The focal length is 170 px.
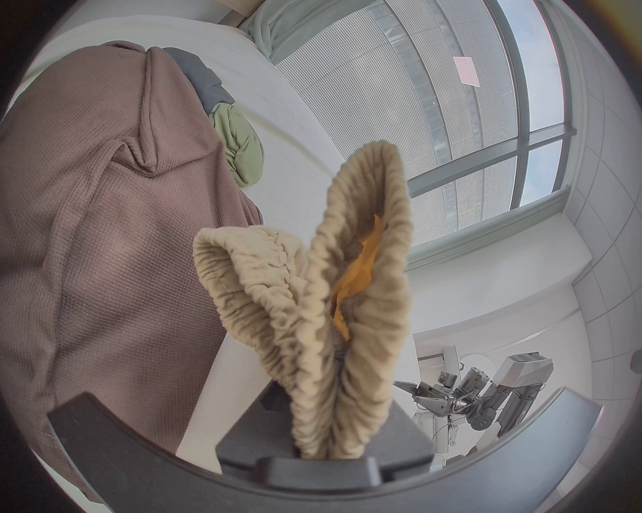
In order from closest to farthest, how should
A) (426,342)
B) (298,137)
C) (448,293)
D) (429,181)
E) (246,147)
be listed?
(246,147) → (298,137) → (429,181) → (448,293) → (426,342)

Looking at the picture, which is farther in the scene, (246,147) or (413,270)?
(413,270)

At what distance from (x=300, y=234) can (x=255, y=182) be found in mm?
118

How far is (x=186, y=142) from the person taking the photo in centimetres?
12.1

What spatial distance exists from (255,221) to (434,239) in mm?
2040

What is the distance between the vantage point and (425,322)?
1.737m

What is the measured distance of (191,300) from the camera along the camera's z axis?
0.372ft

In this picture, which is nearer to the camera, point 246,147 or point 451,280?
point 246,147

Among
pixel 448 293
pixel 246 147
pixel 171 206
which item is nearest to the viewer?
pixel 171 206

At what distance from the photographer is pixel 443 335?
6.192 feet

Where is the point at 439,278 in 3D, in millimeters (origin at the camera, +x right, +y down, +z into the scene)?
(1408, 258, 1802)

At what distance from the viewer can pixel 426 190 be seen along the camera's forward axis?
4.123ft

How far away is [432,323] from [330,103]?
2267 millimetres

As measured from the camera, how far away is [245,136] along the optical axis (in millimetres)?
194

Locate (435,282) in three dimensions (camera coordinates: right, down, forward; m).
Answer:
(1.356, 0.305, 1.816)

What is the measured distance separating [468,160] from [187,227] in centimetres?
181.1

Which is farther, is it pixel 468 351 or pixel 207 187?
pixel 468 351

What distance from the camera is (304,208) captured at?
348 mm

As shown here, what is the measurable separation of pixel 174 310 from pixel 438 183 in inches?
65.43

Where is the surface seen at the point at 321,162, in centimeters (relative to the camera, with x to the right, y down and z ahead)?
(0.2, -31.9, 54.5)

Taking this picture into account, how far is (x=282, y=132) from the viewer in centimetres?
37.5

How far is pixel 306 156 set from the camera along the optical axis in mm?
457

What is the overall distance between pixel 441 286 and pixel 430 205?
97.7cm
